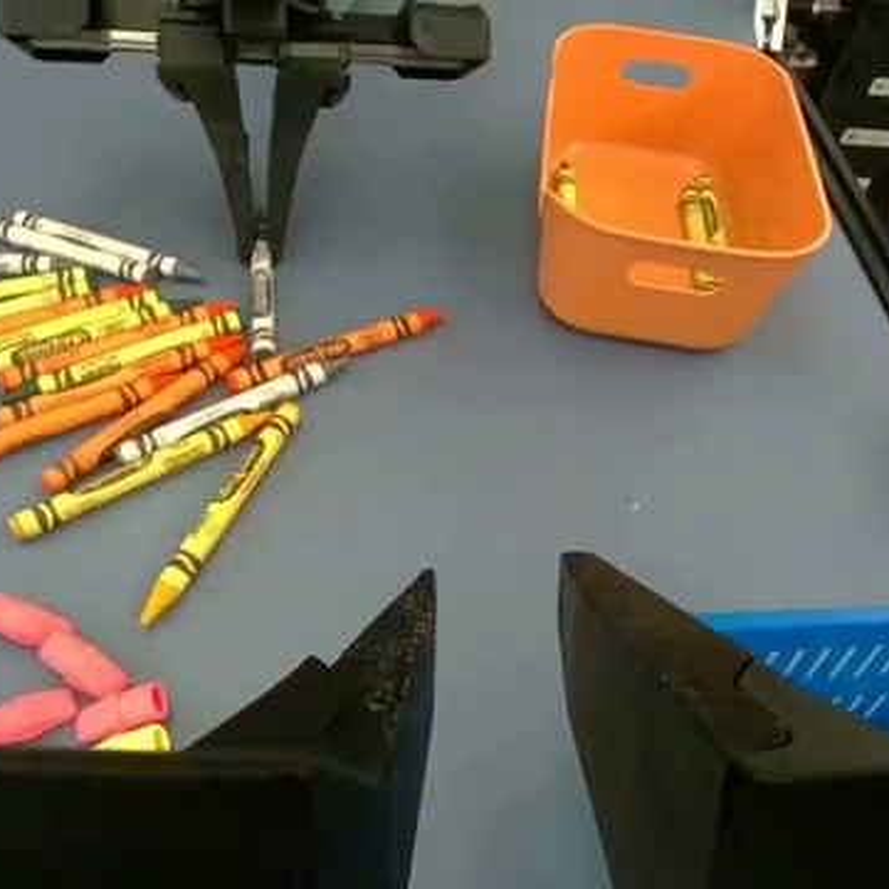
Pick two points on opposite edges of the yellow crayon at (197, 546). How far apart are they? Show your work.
Physical span ≈ 9.2 cm
Edge pixels: (142, 626), (295, 404)
Span in the image = √((295 − 142)² + (626 − 404)²) = 270 px
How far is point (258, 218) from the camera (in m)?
0.33
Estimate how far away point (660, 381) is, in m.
0.32
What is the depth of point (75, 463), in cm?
26.4
